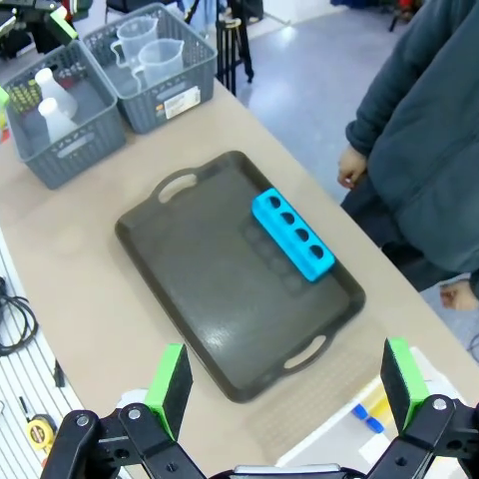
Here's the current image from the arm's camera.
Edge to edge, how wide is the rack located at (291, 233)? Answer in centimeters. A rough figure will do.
6 cm.
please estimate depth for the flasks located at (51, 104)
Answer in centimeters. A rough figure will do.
56 cm.
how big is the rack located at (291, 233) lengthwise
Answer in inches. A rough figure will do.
7 in.
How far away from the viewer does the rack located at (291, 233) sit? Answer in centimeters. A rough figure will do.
60 cm.
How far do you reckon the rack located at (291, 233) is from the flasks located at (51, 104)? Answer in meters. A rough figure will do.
0.53 m.
